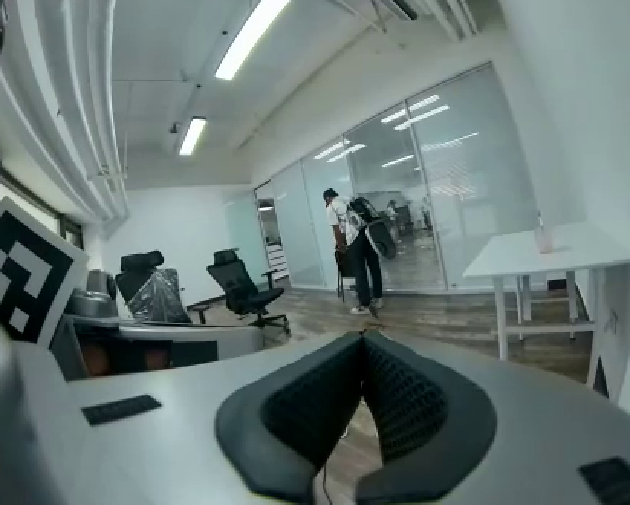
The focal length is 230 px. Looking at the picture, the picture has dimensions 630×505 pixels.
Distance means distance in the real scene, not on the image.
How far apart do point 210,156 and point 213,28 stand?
3438 mm

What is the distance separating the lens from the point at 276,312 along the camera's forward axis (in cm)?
345.1

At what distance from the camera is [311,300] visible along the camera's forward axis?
3.709m

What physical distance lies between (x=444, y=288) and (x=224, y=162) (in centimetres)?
524.1

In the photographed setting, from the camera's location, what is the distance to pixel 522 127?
1.366 metres

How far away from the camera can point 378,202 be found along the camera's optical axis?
114.34 inches

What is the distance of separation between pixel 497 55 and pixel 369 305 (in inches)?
119.39

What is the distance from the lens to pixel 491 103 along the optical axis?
1.522 meters

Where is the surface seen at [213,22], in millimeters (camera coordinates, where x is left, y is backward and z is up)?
(1231, -1714, 2327)

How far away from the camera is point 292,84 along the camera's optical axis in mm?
3086

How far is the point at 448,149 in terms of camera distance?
6.591 feet

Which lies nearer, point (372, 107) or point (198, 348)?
point (198, 348)

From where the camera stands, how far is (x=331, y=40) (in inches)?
87.56

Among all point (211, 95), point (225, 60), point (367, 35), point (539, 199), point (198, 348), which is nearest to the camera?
point (198, 348)

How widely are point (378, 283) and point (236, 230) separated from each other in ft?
12.195

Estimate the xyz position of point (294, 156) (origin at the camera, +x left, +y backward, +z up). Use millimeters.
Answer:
(420, -4033, 1722)

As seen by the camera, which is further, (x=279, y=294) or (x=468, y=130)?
(x=279, y=294)

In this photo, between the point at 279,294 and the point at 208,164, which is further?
the point at 208,164

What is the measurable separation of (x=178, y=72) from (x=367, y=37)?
2586 millimetres

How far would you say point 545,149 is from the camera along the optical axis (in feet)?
4.155

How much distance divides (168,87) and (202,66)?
622mm

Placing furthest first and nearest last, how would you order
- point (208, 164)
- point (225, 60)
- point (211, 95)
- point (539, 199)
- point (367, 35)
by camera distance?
point (208, 164), point (211, 95), point (367, 35), point (225, 60), point (539, 199)

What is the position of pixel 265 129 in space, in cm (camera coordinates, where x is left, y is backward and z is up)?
(117.0, -465.7, 262.6)
